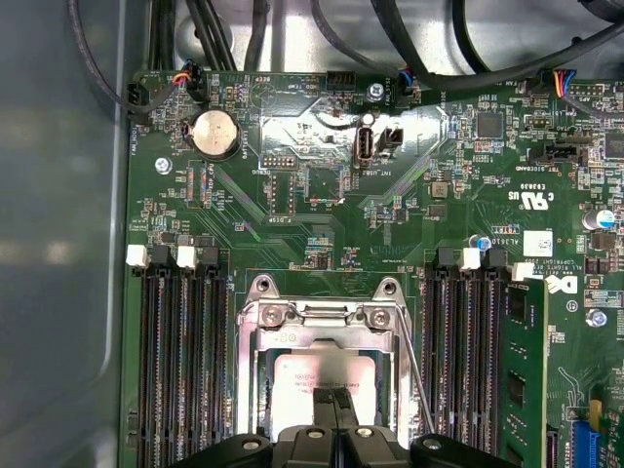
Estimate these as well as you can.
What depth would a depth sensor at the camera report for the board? Around 17 cm
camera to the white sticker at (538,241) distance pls Around 17 cm
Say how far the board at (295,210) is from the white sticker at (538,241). Around 11 cm
